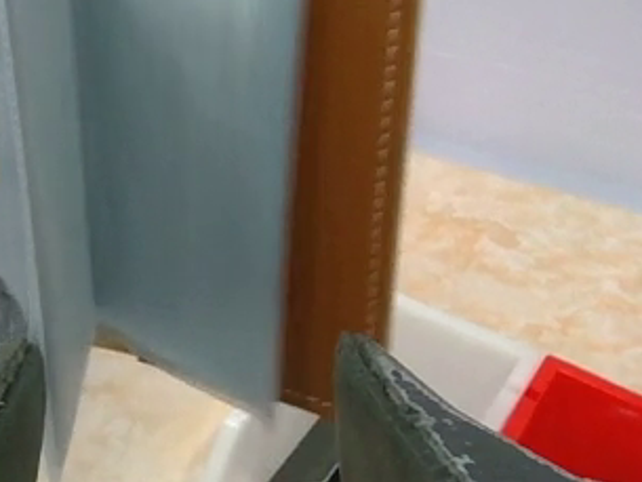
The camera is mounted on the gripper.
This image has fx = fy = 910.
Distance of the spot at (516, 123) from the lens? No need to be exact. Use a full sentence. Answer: In camera coordinates, the spot at (516, 123) has a depth of 788 mm.
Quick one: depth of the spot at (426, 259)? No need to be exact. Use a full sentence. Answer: The z-distance from the camera to the spot at (426, 259) is 708 mm.
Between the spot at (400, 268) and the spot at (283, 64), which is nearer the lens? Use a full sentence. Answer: Comparing the spot at (283, 64) with the spot at (400, 268), the nearer to the camera is the spot at (283, 64).
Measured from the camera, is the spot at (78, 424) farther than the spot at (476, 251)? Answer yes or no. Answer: no
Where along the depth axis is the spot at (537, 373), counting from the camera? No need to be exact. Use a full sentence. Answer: The scene depth at the spot at (537, 373) is 512 mm.
